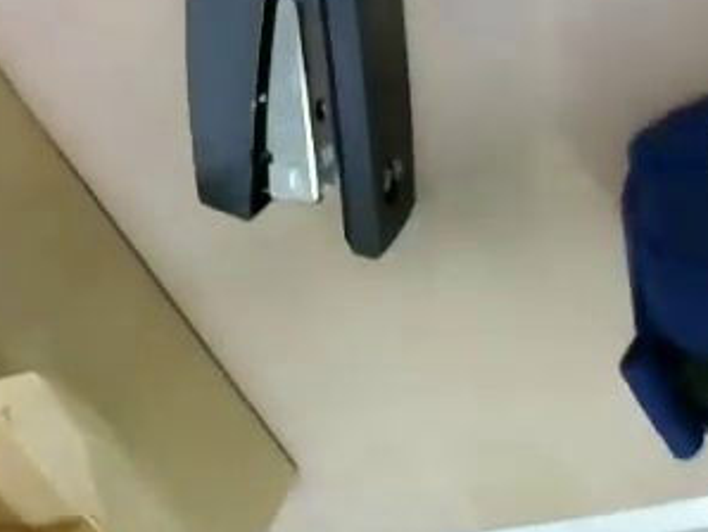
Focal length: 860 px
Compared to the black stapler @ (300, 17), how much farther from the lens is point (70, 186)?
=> 2.8 inches farther.
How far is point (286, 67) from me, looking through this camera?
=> Roughly 8.3 inches.
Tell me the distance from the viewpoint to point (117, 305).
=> Close to 10.7 inches.
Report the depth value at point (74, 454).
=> I'd estimate 9.4 inches.
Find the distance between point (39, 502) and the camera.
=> It's 15.6 inches away.
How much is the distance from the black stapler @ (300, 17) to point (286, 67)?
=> Roughly 0.6 inches in a straight line.
